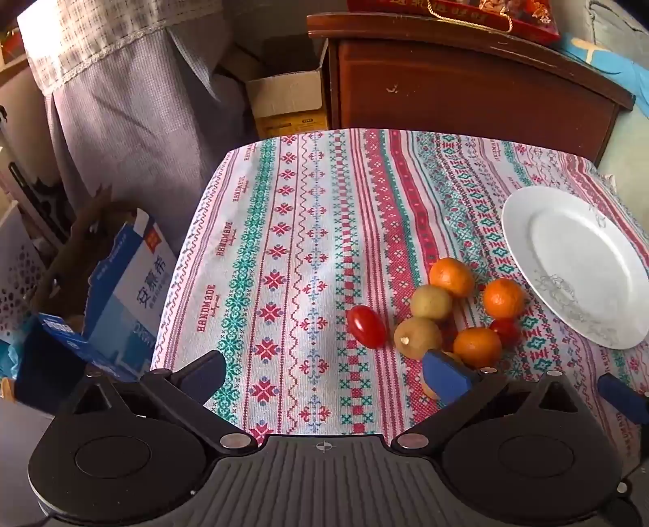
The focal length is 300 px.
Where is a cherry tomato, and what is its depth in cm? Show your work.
Location: (366, 326)
Edge pixels: (350, 309), (384, 345)
Apparent size = √((384 − 350)² + (345 − 309)²) = 50 px
Real size ≈ 3.2 cm
Distance = focal length × real size ÷ apparent size = 300 × 3.2 ÷ 50 = 19.2 cm
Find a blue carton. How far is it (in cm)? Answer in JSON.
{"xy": [121, 292], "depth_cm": 37.0}
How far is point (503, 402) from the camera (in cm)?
8.0
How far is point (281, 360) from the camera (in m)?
0.190
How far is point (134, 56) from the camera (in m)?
0.275
